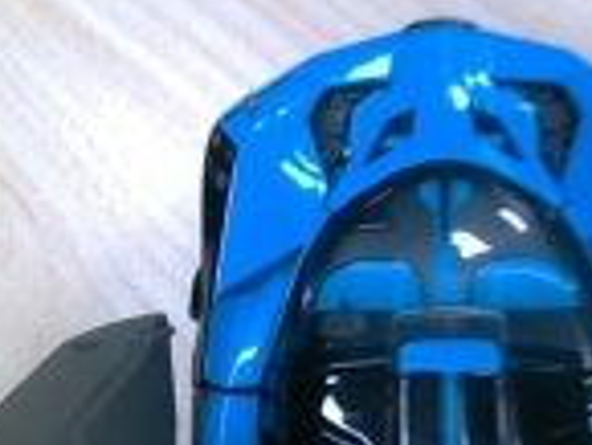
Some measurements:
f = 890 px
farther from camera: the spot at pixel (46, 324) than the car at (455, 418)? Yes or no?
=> Yes.
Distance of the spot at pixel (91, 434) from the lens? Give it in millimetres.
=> About 76 mm.
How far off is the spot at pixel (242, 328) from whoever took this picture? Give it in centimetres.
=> Depth: 9.5 cm.
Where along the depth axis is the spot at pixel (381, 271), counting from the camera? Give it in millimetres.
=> Close to 96 mm.
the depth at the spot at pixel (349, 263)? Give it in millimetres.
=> Roughly 97 mm.
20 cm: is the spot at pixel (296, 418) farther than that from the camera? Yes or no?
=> No.
